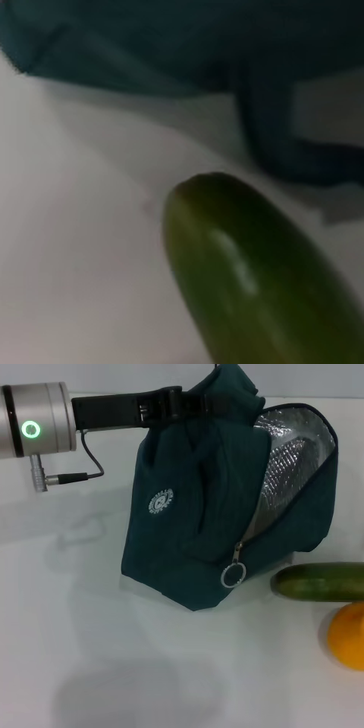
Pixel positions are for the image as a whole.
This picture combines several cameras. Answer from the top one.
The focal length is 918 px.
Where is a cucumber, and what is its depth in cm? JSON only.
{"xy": [274, 309], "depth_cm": 26.0}
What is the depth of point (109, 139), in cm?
34.7
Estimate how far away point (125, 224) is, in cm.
32.6
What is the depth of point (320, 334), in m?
0.256
